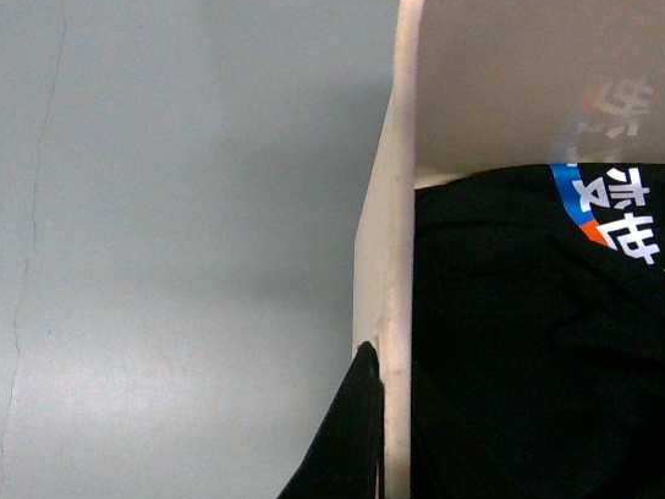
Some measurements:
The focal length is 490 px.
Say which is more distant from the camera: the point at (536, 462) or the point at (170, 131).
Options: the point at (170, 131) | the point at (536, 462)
the point at (170, 131)
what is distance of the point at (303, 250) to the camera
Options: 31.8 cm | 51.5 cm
31.8 cm
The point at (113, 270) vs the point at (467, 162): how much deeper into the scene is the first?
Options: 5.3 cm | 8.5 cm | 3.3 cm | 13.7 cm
5.3 cm
